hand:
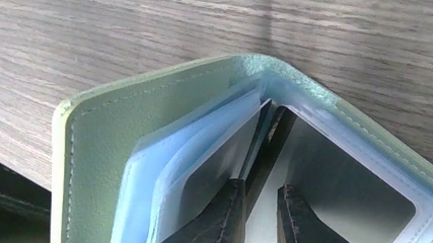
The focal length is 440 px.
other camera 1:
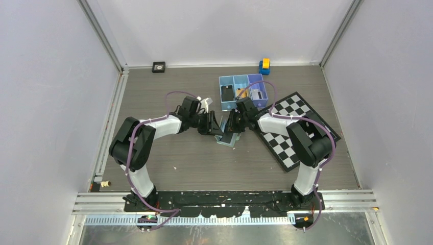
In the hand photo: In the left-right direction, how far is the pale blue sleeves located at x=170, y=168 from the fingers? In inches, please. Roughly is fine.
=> 1 inch to the left
